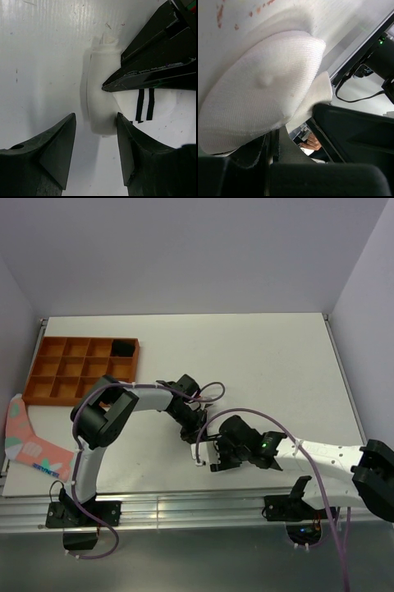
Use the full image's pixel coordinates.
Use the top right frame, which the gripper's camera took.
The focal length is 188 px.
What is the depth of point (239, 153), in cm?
8.1
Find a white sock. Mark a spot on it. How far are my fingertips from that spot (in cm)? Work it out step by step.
Where the fingertips would meet: at (275, 124), depth ≈ 14.9 cm
White sock: at (259, 91), depth ≈ 8.6 cm
Ahead = object depth - fingertip depth = 8.6 - 14.9 = -6.3 cm
Right of the fingertips ≈ -0.4 cm
Down from the fingertips ≈ -2.2 cm
Straight-line distance = √(ahead² + right² + down²) = √((-6.3)² + (-0.4)² + (-2.2)²) = 6.7 cm
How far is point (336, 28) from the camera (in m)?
0.13
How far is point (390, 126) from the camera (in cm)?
13.7
